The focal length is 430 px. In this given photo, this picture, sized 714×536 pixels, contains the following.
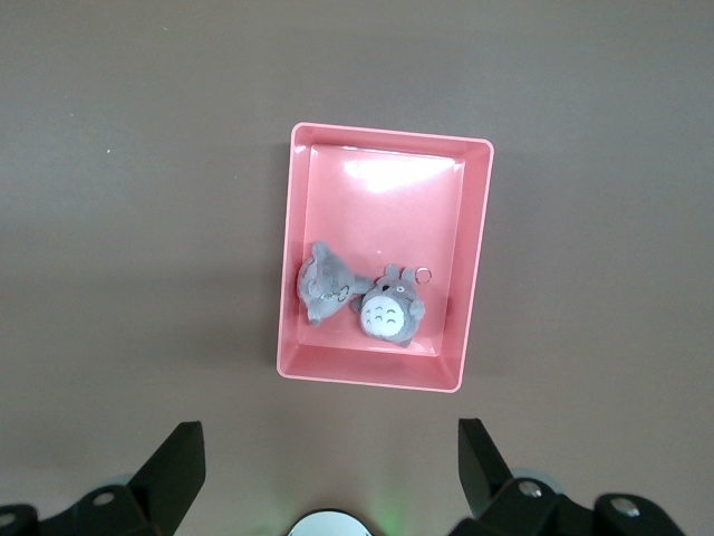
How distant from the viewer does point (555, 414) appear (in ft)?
2.210

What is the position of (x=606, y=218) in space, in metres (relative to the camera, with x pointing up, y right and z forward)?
(0.074, 0.356, 0.619)

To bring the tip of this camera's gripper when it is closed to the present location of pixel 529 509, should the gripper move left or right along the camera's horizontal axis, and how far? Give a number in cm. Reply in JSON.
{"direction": "right", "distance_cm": 4.9}

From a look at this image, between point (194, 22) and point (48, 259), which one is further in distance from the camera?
point (48, 259)

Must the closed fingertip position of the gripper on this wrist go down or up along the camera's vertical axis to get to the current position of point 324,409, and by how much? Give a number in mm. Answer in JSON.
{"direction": "down", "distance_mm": 160}

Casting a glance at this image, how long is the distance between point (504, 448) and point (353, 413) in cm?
24.9

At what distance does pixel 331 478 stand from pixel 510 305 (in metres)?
0.398

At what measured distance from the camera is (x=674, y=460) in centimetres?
68.3

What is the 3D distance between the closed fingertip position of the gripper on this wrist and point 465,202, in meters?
0.486

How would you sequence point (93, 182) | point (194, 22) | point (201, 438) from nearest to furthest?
point (201, 438) < point (194, 22) < point (93, 182)

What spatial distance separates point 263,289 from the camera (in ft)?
2.121

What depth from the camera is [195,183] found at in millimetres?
621

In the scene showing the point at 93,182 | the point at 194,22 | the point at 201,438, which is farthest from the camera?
the point at 93,182

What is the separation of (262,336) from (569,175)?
0.507 m

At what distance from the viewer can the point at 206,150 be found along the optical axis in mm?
613

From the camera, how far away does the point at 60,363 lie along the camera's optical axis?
2.216 ft

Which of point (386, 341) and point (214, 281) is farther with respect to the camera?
point (214, 281)

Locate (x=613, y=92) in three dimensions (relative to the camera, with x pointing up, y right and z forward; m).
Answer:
(0.244, 0.348, 0.588)

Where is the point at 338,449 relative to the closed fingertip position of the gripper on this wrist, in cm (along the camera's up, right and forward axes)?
(-22.8, -2.3, 52.7)

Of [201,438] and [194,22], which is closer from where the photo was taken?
[201,438]

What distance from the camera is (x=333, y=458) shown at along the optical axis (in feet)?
2.275

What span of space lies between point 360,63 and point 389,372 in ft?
1.401

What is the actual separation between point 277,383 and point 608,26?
691mm

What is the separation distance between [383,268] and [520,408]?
12.20 inches

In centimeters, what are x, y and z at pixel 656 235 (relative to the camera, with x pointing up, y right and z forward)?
(5.0, 43.1, 62.1)

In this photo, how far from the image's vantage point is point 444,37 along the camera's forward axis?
58.1 cm

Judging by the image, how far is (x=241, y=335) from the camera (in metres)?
0.660
